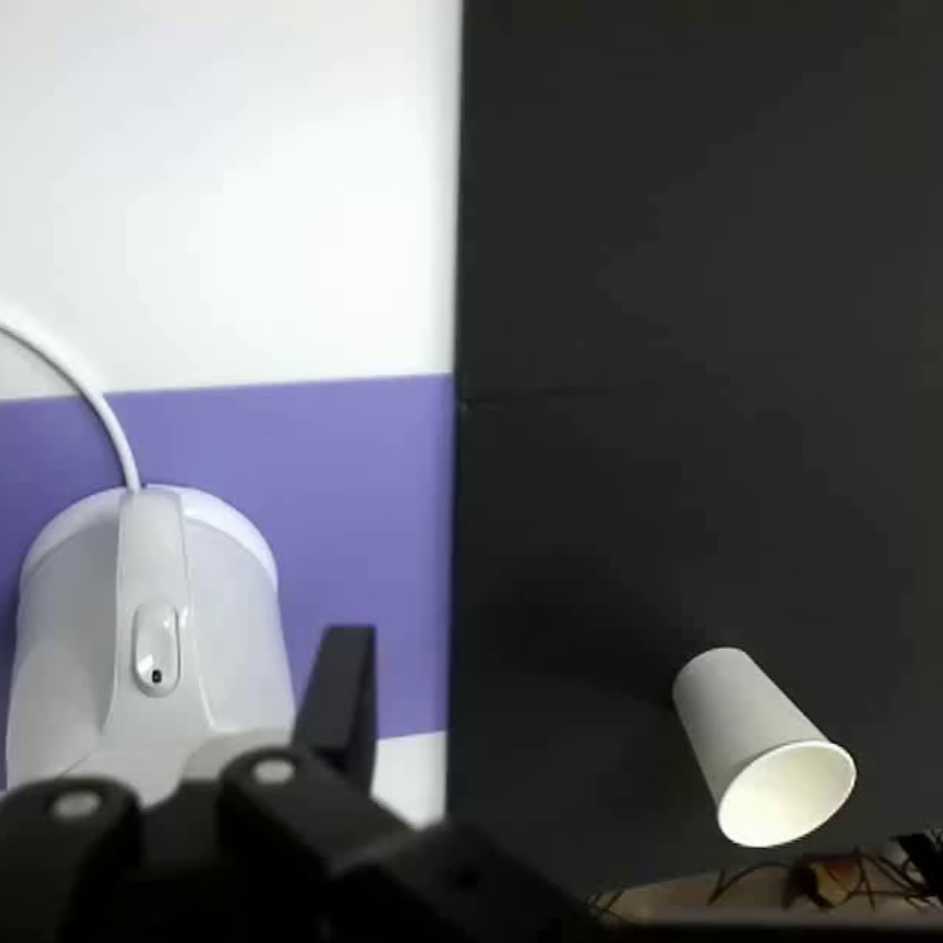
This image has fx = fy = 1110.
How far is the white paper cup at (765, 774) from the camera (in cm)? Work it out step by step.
Physical size ≈ 12.8 cm
Endpoints: (673, 683), (819, 827)
Size in the image = √((819 - 673)² + (827 - 683)²) = 205 px
Distance = focal length · physical size / size in the image = 1110 · 12.8 / 205 = 69.3 cm
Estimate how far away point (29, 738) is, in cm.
46.5
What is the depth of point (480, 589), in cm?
67.1
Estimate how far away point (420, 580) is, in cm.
65.9
